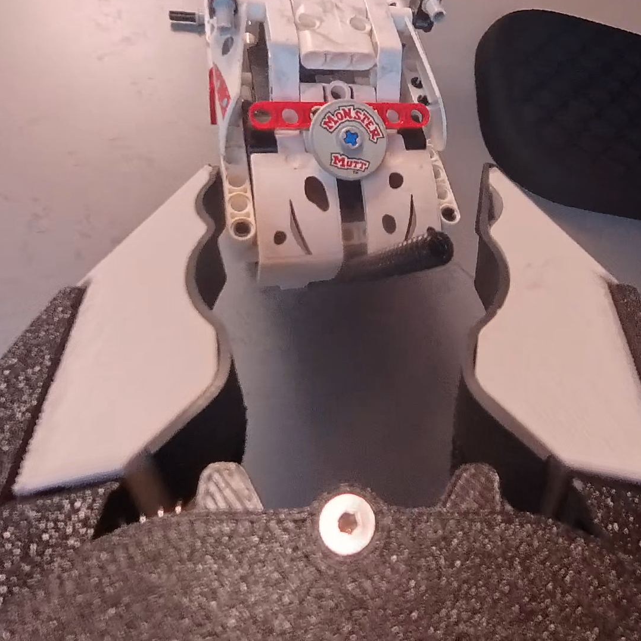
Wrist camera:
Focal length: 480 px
Q: From where this photo was taken, how far away is the black ridged rod at column 402, row 252?
a) 13 centimetres
b) 8 centimetres
A: a)
Q: Is the distance from the camera to the black tyre at column 612, row 120 smaller than the distance from the camera to the grey table at column 6, row 20?
a) No
b) Yes
A: a)
Q: Along the viewing direction, how far away is the spot at pixel column 183, row 46?
a) 21 centimetres
b) 11 centimetres
c) 6 centimetres
d) 41 centimetres
A: a)
Q: does the camera sit more than 28 centimetres from the spot at pixel column 184, row 120
a) No
b) Yes
A: a)
Q: Tell me how far into the scene the spot at pixel column 128, row 184 sits, measured from the camera.
a) 20 centimetres
b) 58 centimetres
c) 34 centimetres
d) 99 centimetres
A: a)
Q: What is the depth value of the spot at pixel column 524, row 563?
a) 5 centimetres
b) 11 centimetres
A: a)
Q: What's the camera's distance to the spot at pixel column 543, row 598?
a) 5 centimetres
b) 8 centimetres
A: a)
